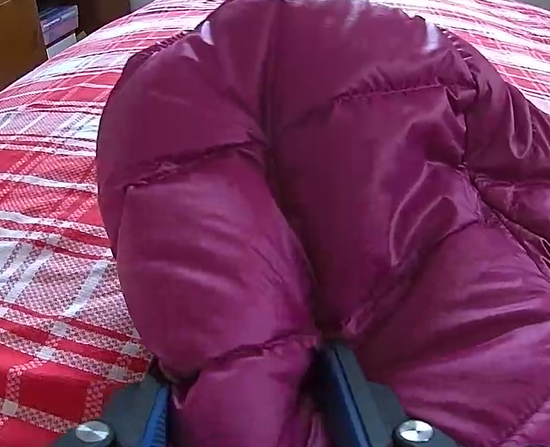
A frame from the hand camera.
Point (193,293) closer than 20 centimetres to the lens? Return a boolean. True
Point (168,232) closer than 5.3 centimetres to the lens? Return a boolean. False
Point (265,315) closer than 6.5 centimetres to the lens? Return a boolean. False
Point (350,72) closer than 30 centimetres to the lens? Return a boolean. True
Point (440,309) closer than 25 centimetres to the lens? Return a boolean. True
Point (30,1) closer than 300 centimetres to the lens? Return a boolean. True
